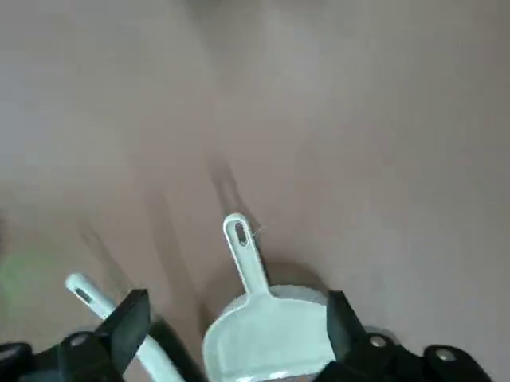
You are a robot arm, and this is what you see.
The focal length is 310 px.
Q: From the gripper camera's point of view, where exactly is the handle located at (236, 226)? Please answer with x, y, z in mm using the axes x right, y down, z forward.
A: (-28, 43, 432)
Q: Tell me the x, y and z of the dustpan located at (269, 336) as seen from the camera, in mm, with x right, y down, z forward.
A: (20, 210, 459)
